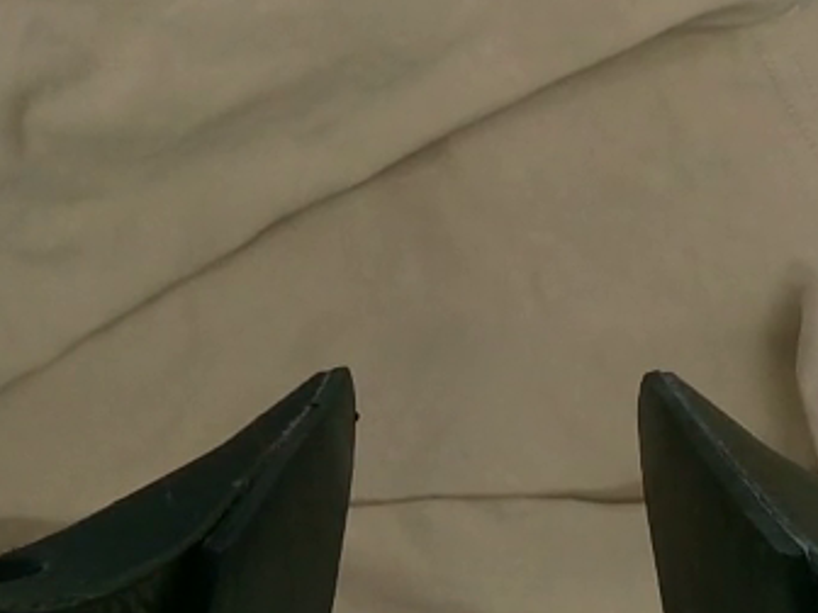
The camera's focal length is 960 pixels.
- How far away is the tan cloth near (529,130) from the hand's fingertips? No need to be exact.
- Estimated at 11 centimeters.
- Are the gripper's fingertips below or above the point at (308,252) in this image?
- The gripper's fingertips appear below the point at (308,252) in the image.
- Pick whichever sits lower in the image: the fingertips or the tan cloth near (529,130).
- In the image, the fingertips appear lower than the tan cloth near (529,130).
